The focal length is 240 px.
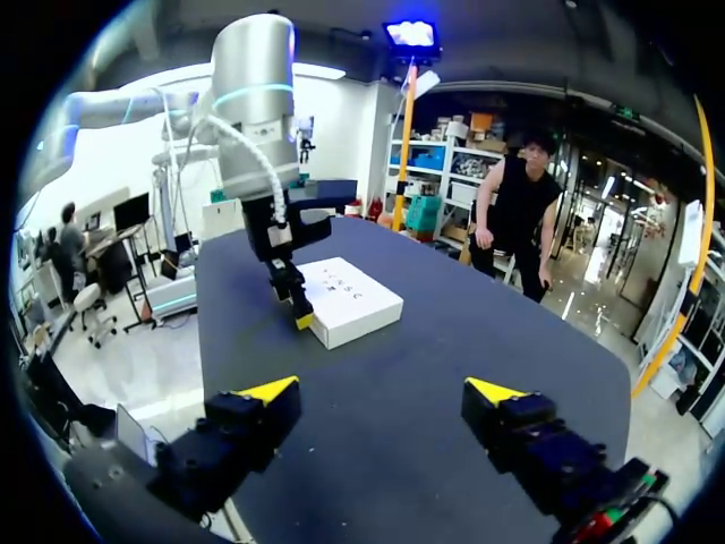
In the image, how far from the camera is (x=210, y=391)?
0.227m

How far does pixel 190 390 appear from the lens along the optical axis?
87.9 centimetres

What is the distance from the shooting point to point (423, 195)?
2.849 m

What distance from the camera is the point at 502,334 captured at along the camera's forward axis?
398 mm

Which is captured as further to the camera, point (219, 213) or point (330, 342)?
point (219, 213)

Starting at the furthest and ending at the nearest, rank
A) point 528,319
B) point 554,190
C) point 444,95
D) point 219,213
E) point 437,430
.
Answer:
point 444,95, point 219,213, point 554,190, point 528,319, point 437,430

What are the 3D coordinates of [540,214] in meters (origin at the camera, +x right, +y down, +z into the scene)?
(1.043, -0.485, 1.211)

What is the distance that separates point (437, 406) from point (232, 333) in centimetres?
32.3

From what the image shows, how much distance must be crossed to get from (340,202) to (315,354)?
1.496m

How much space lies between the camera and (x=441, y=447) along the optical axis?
8.34 inches

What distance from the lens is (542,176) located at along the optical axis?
41.56 inches

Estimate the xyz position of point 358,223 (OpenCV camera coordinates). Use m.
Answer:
(-0.085, -0.281, 0.977)

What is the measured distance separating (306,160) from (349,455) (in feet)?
5.861

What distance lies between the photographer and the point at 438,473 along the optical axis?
184 millimetres

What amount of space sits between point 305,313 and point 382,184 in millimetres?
3880

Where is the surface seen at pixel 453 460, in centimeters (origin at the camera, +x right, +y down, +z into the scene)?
(8.0, 18.1, 19.6)

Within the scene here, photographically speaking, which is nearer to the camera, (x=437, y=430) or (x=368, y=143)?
(x=437, y=430)

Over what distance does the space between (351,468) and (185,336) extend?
5.441 ft

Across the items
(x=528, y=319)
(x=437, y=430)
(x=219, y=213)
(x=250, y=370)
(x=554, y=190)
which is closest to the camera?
(x=437, y=430)

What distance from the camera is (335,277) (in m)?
0.432

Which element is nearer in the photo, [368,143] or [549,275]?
[549,275]

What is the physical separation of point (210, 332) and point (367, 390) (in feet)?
0.901

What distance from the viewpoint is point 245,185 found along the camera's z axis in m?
0.200
